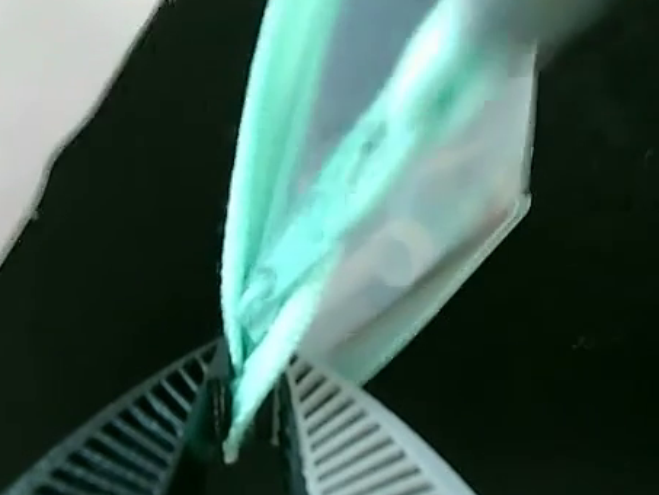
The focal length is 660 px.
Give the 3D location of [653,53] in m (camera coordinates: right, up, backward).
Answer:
(0.118, 0.071, -0.251)

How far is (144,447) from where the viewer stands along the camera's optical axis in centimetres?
10.0

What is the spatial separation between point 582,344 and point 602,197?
0.191 feet

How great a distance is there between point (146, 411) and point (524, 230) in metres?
0.188

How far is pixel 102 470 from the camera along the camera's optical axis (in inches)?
3.70

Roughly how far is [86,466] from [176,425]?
16mm

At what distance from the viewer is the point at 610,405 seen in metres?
0.246

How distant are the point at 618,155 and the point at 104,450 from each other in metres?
0.228

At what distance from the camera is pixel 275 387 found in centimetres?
12.5

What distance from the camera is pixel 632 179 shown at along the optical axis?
0.860 ft

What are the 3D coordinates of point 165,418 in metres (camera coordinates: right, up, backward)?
(-0.027, -0.028, -0.108)

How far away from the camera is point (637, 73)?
255mm

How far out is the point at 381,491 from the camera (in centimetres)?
9.1

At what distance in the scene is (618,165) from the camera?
262mm

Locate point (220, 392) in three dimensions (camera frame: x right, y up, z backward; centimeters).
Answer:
(-2.0, -2.7, -12.3)

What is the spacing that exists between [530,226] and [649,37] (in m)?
0.079

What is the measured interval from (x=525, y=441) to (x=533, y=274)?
6.2 centimetres

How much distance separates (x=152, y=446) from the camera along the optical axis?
100mm
